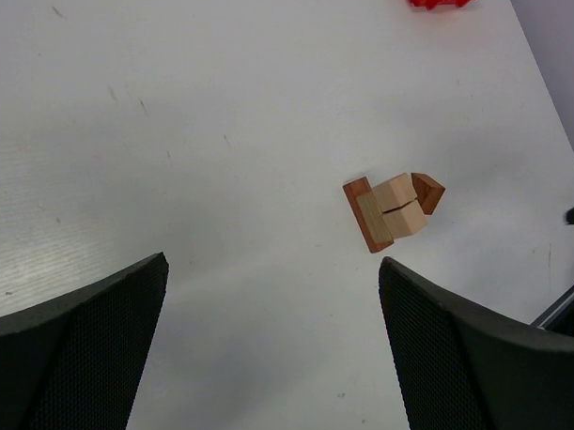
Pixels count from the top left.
**Question:** Work out how far pixel x=417, y=218 is from the camera's viewpoint. Tell me briefly.
**Answer:** Looks like 39.1 cm.

**Question:** Work out how far pixel x=564, y=414 is from the camera's viewpoint. Tell me briefly.
**Answer:** Looks like 5.3 cm.

**Question:** Work out how far pixel x=129, y=345 is from the camera's viewpoint. Tell me briefly.
**Answer:** Looks like 11.5 cm.

**Question:** Work out how far pixel x=473, y=31 is from the camera's viewpoint. Tell me briefly.
**Answer:** Looks like 67.2 cm.

**Question:** Work out how far pixel x=362, y=54 is from the camera's viewpoint. Tell me briefly.
**Answer:** Looks like 51.8 cm.

**Question:** Work out how far pixel x=57, y=11 is from the camera's viewpoint. Tell me briefly.
**Answer:** Looks like 33.8 cm.

